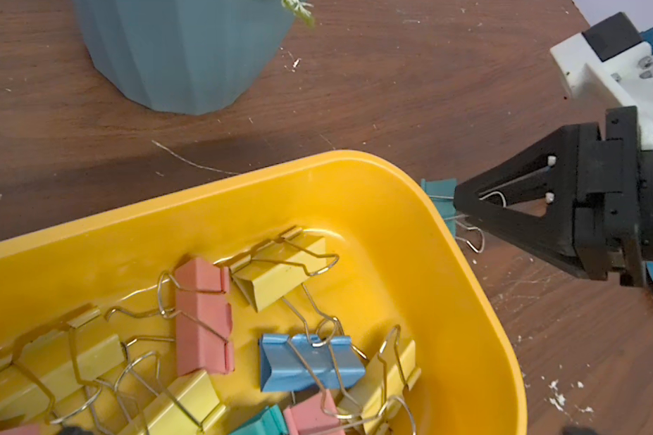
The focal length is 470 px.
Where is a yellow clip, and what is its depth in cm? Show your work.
Pixel: (31, 376)
Opposite edges: (29, 334), (65, 395)
Size in the image = √((65 − 29)² + (395 − 334)²) = 71 px
True size ≈ 3.0 cm
Depth = focal length × true size / size in the image = 470 × 3.0 / 71 = 19.9 cm
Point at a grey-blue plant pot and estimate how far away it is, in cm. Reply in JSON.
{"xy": [181, 36], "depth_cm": 22.2}
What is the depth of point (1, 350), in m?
0.20
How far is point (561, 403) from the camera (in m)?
0.32
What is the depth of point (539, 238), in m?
0.26
